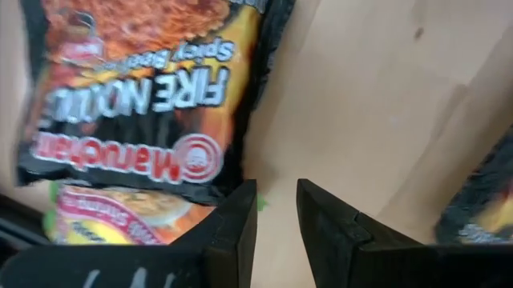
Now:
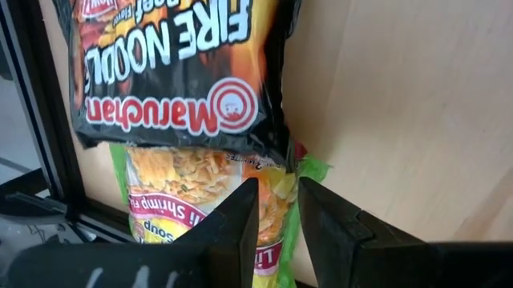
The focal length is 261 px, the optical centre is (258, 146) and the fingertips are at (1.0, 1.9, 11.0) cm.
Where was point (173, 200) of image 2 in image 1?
[117, 206]
